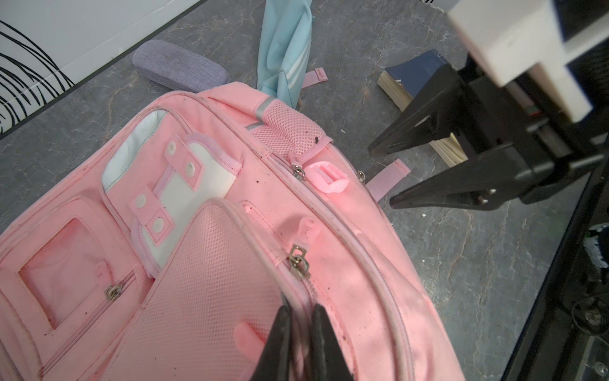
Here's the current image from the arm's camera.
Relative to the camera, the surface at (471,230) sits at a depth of 29.0 centimeters.
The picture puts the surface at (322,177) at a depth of 16.7 centimeters.
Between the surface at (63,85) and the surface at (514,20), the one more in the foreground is the surface at (514,20).
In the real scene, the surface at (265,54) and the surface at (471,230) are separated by 40.1 centimeters, point to point.
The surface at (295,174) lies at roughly 15.8 centimeters from the camera.
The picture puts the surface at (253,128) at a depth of 23.0 centimeters.
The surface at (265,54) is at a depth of 35.6 centimeters.
